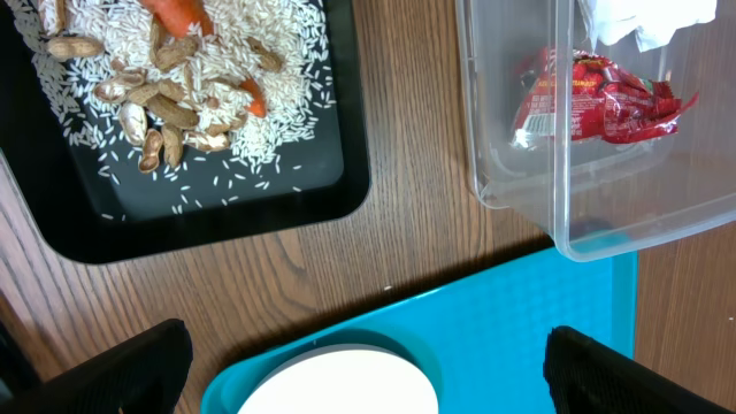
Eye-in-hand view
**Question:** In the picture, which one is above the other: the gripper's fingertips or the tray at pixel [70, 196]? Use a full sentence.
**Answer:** In the picture, the tray at pixel [70, 196] is above the gripper's fingertips.

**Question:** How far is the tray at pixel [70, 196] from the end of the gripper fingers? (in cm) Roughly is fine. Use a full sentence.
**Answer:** Measured at the fingertips, my distance to the tray at pixel [70, 196] is 23 cm.

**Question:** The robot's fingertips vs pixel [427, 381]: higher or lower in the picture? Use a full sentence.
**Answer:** The robot's fingertips are higher in the picture.

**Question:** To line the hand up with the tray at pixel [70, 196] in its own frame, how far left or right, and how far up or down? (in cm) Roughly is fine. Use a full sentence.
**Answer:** The in-plane displacement from the gripper axis to the tray at pixel [70, 196] amounts to 18 cm to the left and 2 cm down.

